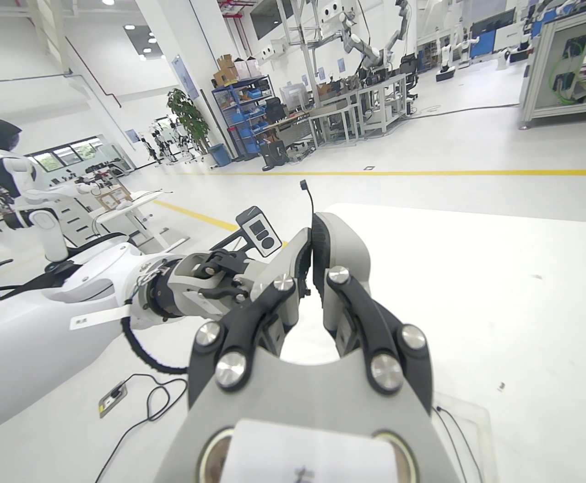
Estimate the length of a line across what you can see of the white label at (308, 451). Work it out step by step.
Physical size ≈ 3.6 cm
Edges: (228, 451), (393, 451)
Size in pixels = 393 − 228 = 165 px
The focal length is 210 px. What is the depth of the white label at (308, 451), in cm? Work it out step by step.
Distance = focal length × physical size ÷ size in pixels = 210 × 3.6 ÷ 165 = 4.6 cm
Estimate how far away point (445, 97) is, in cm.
428.0
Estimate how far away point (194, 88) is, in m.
4.513
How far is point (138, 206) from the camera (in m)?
2.028
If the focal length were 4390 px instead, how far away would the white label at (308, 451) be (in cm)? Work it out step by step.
Distance = focal length × physical size ÷ size in pixels = 4390 × 3.6 ÷ 165 = 95.8 cm
